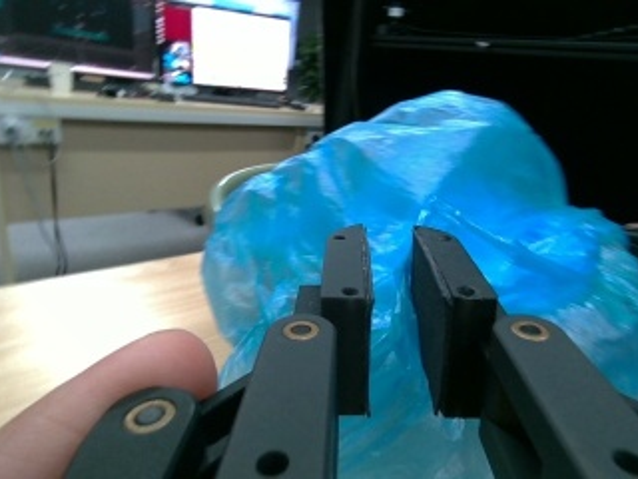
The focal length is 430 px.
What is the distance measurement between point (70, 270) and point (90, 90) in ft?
2.486

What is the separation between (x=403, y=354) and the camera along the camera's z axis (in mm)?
107

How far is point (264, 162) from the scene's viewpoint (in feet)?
6.618

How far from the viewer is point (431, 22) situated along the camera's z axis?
1402mm

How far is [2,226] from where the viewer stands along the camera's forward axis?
1487 millimetres

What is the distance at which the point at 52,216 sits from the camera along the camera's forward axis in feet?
5.006

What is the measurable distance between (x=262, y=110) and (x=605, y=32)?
1340mm

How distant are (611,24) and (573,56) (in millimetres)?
109

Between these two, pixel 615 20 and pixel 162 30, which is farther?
pixel 162 30

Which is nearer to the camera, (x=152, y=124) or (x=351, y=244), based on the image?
(x=351, y=244)

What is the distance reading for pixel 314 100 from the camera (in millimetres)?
2314

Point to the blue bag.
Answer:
(467, 170)

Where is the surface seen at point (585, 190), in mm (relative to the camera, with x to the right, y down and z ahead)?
(728, -134, 1126)

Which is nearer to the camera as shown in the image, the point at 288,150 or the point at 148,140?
the point at 148,140

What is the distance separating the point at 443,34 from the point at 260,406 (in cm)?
151.7

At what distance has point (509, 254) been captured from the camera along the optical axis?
0.471 ft

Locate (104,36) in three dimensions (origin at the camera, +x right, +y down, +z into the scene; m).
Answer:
(-0.877, -0.834, 1.840)

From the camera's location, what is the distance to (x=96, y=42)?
182.6cm
